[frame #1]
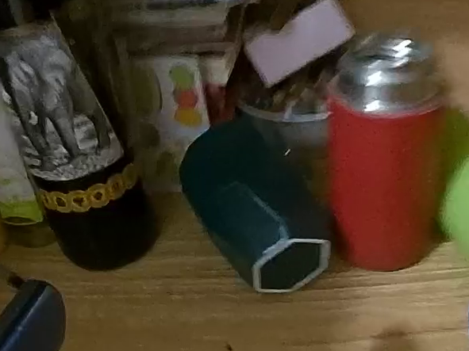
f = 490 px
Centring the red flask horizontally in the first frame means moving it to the left.
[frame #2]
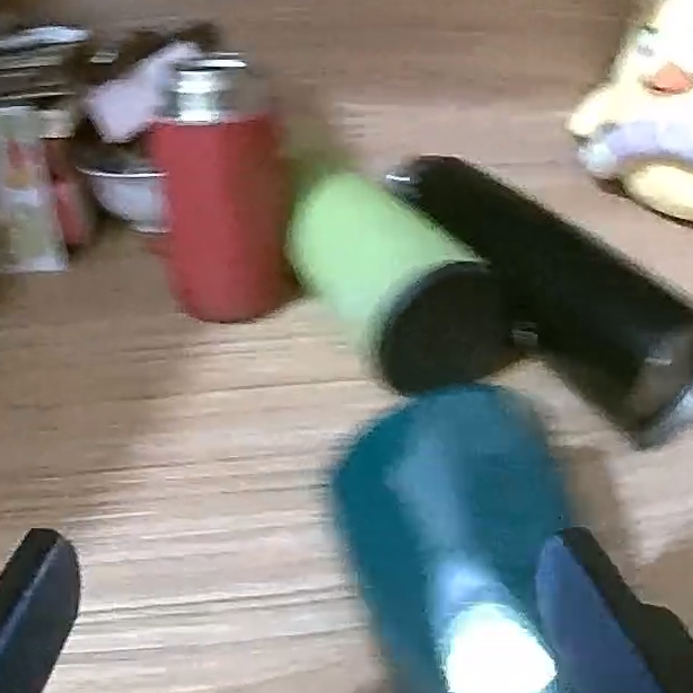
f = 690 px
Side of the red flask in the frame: left.
